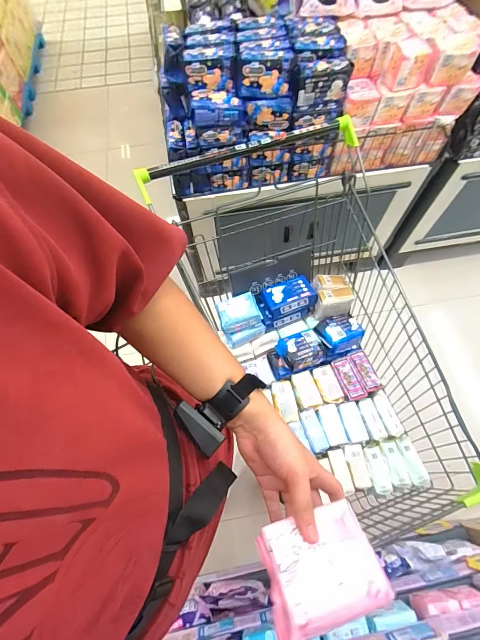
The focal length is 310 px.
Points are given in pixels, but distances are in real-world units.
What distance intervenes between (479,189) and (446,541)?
56.23 inches

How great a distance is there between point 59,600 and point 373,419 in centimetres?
88.9

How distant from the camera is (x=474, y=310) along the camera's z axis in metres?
1.762

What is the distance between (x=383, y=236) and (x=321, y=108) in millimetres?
746

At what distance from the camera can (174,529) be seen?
320 mm

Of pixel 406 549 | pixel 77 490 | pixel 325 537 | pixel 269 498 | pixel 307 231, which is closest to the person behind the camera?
pixel 77 490

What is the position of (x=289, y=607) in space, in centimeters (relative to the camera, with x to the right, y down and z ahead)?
(4.6, 26.5, 29.0)

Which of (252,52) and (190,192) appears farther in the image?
(190,192)

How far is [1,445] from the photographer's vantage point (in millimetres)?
152

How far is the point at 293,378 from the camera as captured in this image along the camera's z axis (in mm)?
999

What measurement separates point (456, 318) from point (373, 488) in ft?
4.383

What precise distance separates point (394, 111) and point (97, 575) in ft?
4.229

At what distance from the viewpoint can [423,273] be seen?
1867 millimetres

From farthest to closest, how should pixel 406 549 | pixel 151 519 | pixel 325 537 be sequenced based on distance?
pixel 406 549
pixel 325 537
pixel 151 519

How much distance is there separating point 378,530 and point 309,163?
1089 millimetres

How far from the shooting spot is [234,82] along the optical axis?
0.902 m

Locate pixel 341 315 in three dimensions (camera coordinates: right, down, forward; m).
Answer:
(0.331, -0.015, 1.030)

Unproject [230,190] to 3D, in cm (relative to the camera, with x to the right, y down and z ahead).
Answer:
(-3.3, -46.8, 113.6)

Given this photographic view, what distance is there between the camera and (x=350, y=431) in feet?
2.957

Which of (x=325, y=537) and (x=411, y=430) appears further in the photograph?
(x=411, y=430)

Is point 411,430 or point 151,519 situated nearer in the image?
point 151,519

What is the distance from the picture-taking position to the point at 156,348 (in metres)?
0.371

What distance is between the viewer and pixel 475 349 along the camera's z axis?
5.631 ft
